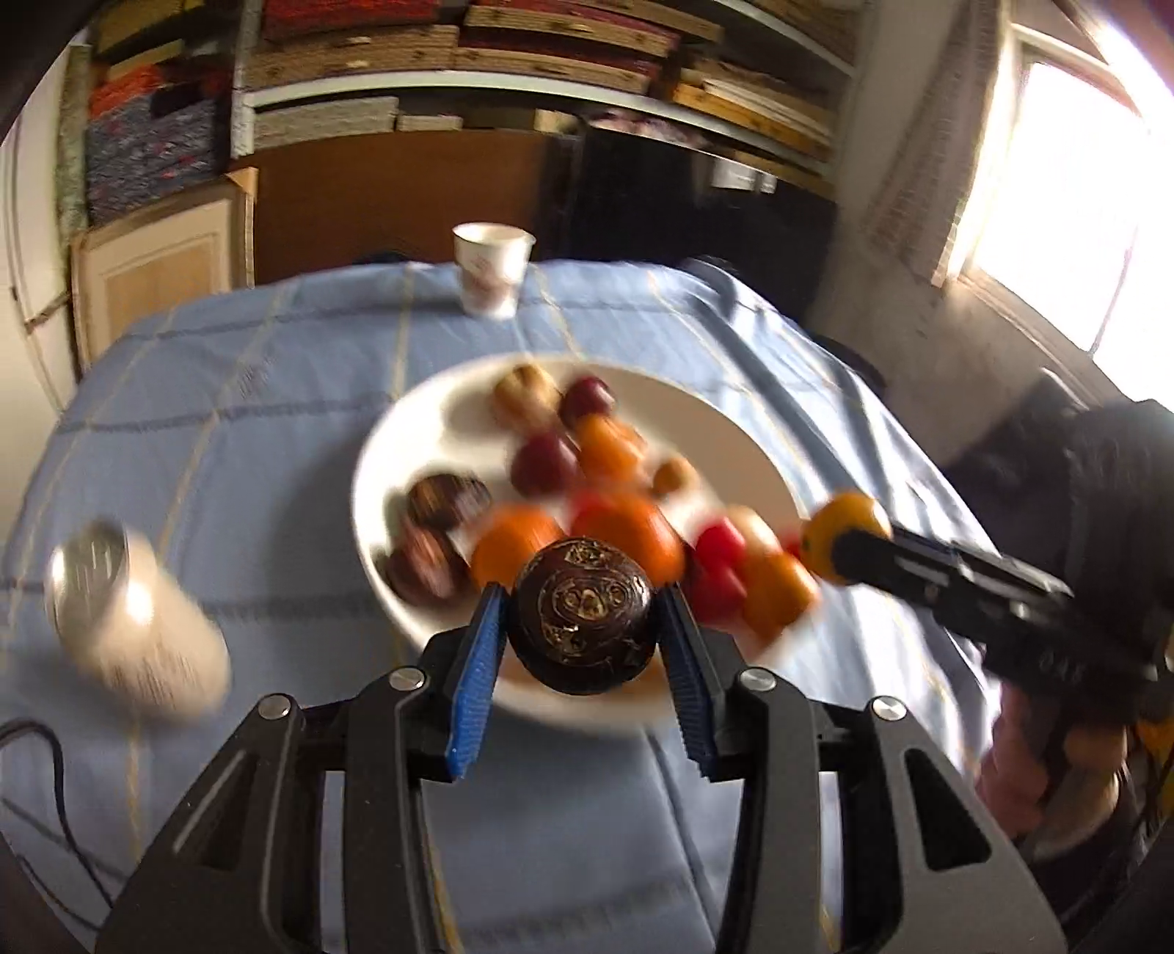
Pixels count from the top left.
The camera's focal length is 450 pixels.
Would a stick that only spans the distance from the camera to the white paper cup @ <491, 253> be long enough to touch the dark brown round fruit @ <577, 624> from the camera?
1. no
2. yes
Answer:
2
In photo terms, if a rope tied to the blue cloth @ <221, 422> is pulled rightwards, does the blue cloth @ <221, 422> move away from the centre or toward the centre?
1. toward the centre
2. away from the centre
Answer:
1
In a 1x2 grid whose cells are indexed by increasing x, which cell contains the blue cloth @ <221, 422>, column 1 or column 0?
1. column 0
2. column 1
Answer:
1
